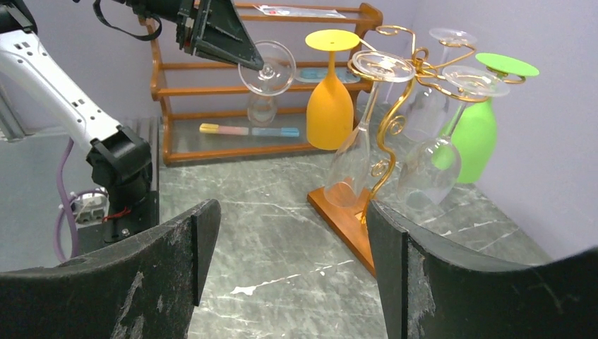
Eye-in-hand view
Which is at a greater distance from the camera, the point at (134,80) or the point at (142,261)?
The point at (134,80).
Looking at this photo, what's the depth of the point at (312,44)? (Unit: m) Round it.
About 0.41 m.
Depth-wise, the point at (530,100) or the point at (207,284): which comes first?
The point at (207,284).
